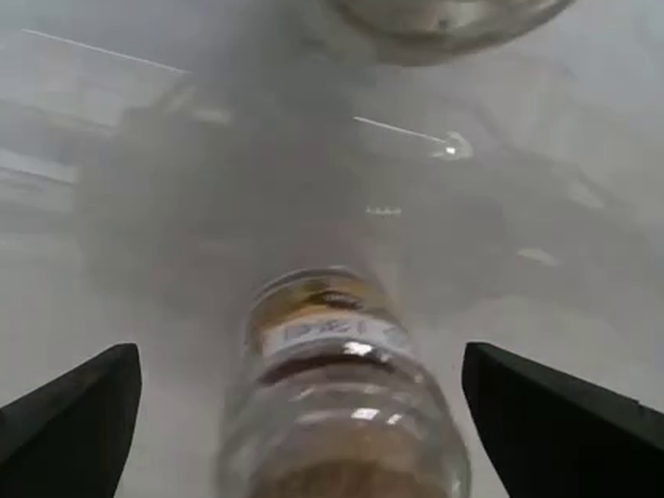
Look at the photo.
<question>Measure how far the brown-lidded jar seen at [342, 405] is from the gripper's fingertips.
1) 0.02 m
2) 0.08 m
3) 0.04 m
4) 0.01 m</question>
<answer>3) 0.04 m</answer>
